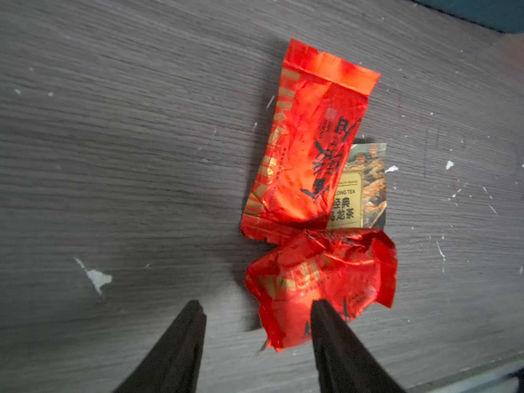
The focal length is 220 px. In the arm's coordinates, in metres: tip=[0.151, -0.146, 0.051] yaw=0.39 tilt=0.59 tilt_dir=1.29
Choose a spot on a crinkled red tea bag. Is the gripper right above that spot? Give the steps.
Crinkled red tea bag: pixel (325, 86)
Spot straight below the gripper: (227, 280)
Offset right in the picture ~ 0.048 m
Offset up in the picture ~ 0.104 m
Picture right, in the arm's axes = (cos(yaw), sin(yaw)) = (cos(0.39), sin(0.39)) = (0.925, 0.380)
Picture up, in the arm's axes = (-sin(yaw), cos(yaw)) = (-0.380, 0.925)
Move = offset right * picture right + offset up * picture up = 0.048 * (0.925, 0.380) + 0.104 * (-0.380, 0.925) = (0.005, 0.114) m
New position = tip + move = (0.151, -0.146) + (0.005, 0.114) = (0.156, -0.032) m
Distance to move = sqrt(0.005**2 + 0.114**2) = 0.114 m
Lined up (within 0.02 m)? 0.114 >= 0.02, so no
